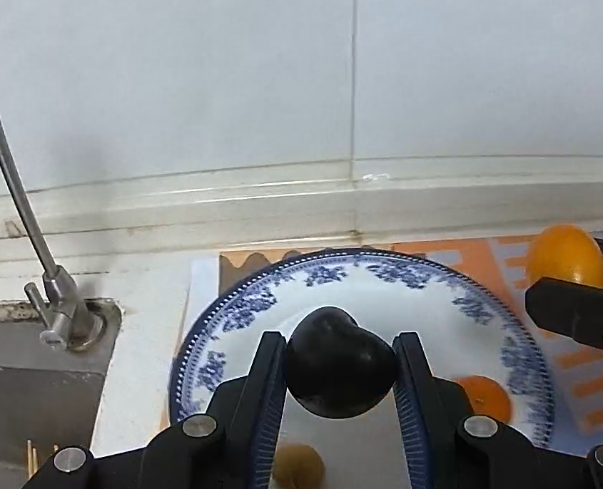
[request] What is the range offset of the spot at [183, 246] behind the spot at [444, 89] in cm? Just the number.
[reply] 5.4
[request] Compare the depth of the spot at [290, 351] and the spot at [31, 454]. Which is farther?
[reply] spot at [31, 454]
[request] Tell me how far into the scene the spot at [72, 303] sits, measured from the camera. Answer in cm. Just the number.
[reply] 27.8
[request] Identify whichever of the spot at [405, 50] and the spot at [457, 243] lies farther from the camera.
[reply] spot at [457, 243]
[request] Estimate, in the real 3D scene, the distance from the spot at [444, 89] to the spot at [31, 454]. Answer in cm. Just the number.
[reply] 38.7
[request] What distance separates the spot at [183, 246] from the spot at [457, 243] in cm? Just the number.
[reply] 22.1
